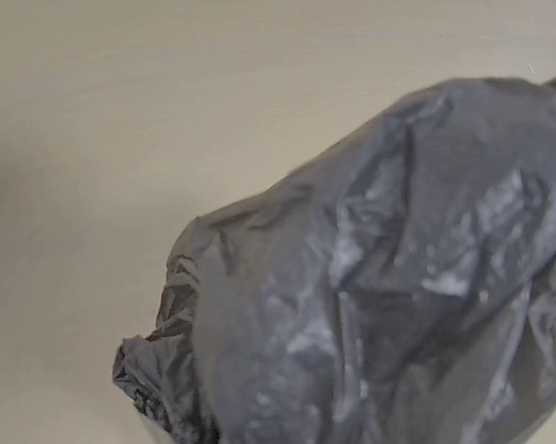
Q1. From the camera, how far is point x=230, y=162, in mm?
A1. 238 mm.

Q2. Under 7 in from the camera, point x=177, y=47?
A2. No.

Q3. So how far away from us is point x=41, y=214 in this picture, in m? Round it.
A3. 0.20 m.

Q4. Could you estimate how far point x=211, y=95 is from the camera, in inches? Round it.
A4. 10 in.

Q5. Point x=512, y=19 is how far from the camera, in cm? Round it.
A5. 40 cm.

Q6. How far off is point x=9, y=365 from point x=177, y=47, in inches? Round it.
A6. 10 in.

